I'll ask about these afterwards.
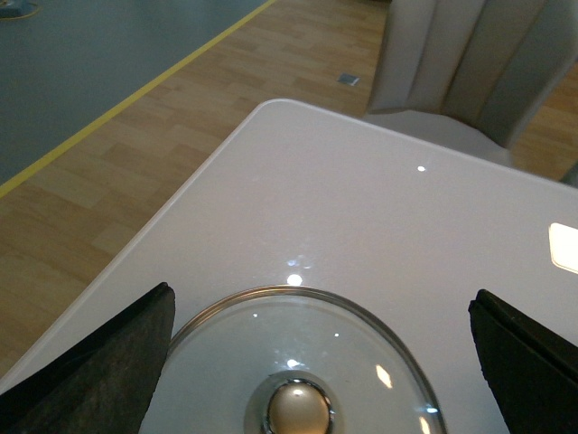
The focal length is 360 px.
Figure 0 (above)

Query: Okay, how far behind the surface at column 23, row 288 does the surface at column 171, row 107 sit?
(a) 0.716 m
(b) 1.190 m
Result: a
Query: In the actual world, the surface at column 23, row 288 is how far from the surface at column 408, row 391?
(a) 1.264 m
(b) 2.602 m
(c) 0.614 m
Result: a
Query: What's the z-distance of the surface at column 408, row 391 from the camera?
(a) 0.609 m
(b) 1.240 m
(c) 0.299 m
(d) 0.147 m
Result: c
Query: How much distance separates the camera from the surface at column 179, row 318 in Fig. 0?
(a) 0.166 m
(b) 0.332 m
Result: b
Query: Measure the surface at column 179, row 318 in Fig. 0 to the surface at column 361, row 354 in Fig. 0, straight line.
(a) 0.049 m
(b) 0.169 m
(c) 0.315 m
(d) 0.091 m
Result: b
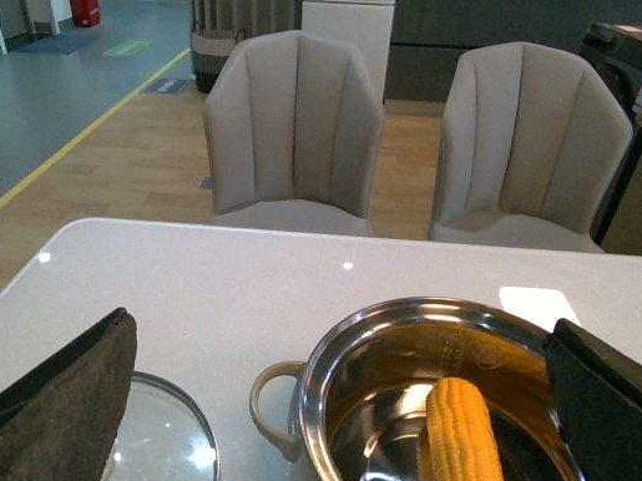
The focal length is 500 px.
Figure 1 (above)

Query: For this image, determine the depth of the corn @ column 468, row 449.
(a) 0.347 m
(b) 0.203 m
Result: a
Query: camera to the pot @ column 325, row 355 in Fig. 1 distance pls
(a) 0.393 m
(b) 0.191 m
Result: a
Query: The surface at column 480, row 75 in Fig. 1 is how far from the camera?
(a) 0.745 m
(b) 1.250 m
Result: b
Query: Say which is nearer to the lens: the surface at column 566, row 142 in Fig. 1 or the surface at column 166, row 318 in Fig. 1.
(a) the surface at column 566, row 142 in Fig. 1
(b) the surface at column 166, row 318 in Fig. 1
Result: b
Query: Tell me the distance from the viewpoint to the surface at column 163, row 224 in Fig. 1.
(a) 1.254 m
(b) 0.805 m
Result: b
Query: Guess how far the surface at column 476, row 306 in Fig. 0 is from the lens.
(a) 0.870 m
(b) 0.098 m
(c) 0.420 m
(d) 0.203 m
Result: b
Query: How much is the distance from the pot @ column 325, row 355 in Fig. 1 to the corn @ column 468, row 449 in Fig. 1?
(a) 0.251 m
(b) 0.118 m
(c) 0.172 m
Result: b
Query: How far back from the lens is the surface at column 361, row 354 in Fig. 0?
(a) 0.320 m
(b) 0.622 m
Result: a
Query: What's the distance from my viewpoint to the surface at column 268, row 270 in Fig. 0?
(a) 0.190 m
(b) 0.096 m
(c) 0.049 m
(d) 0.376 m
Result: d
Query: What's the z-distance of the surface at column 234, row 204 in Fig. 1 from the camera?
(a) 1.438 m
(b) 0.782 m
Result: a
